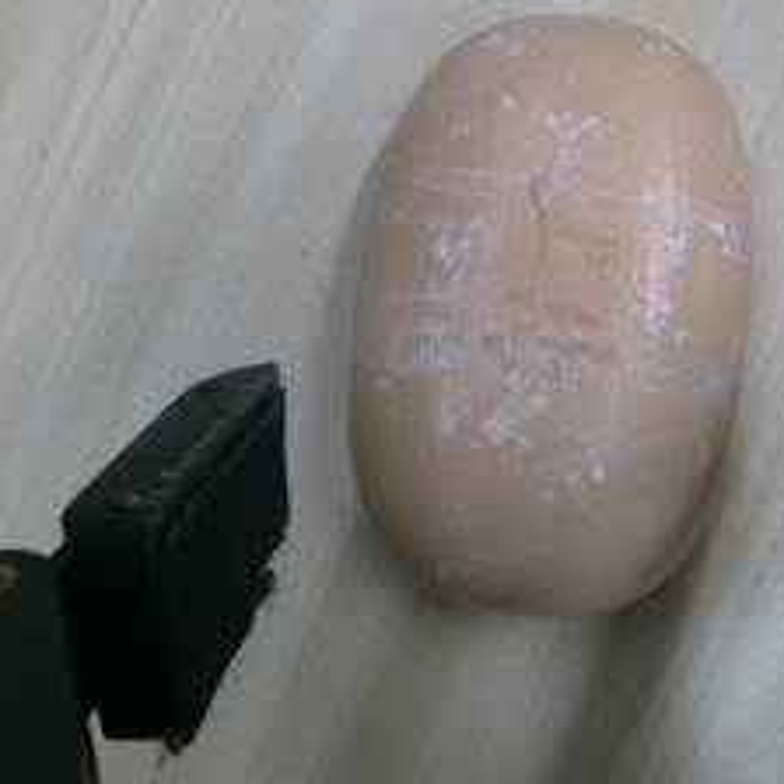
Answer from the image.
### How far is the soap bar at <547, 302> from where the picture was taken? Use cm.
roughly 10.6 centimetres

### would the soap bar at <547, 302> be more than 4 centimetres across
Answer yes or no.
yes

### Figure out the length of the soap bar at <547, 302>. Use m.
roughly 0.091 metres

